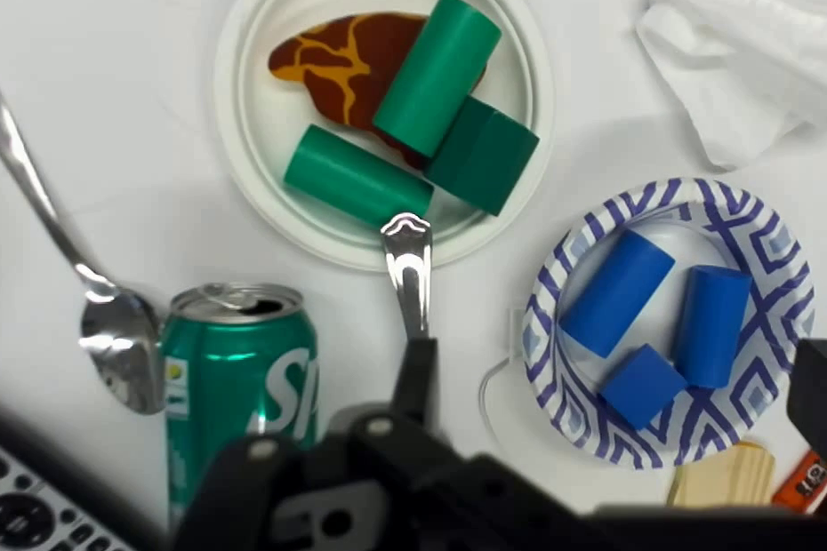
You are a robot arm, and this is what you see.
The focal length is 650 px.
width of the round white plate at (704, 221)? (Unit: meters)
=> 0.15 meters.
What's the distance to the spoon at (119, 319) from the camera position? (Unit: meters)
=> 0.31 meters.
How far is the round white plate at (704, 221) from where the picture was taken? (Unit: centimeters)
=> 34 centimeters.
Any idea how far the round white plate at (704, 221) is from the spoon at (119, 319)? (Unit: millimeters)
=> 294 millimeters.
